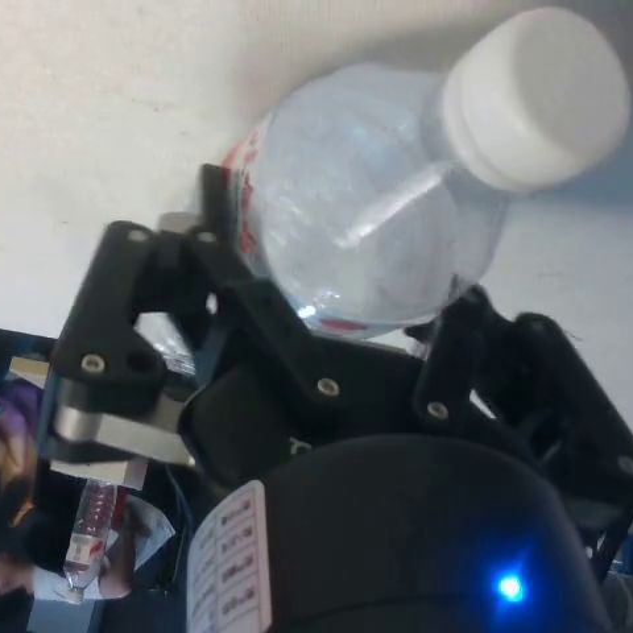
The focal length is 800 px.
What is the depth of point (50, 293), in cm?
52.6
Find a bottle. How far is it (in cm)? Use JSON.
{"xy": [82, 561], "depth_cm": 149.9}
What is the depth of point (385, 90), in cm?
19.3
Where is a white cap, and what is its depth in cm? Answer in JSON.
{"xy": [537, 98], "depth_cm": 14.6}
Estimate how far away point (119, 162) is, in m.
0.304
